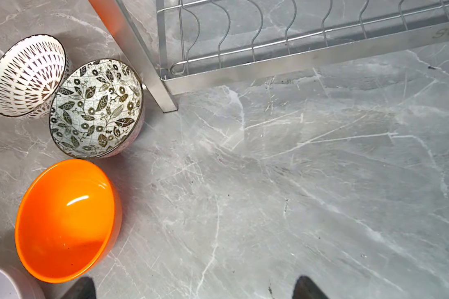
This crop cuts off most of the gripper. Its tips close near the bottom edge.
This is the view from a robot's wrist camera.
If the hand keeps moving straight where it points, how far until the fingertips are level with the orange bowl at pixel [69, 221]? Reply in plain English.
0.18 m ahead.
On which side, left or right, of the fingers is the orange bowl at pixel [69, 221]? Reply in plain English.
Left, as far as I can tell.
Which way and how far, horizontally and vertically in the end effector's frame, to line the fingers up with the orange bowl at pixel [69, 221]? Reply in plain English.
You'd move 0.14 m to the left and 0.13 m down.
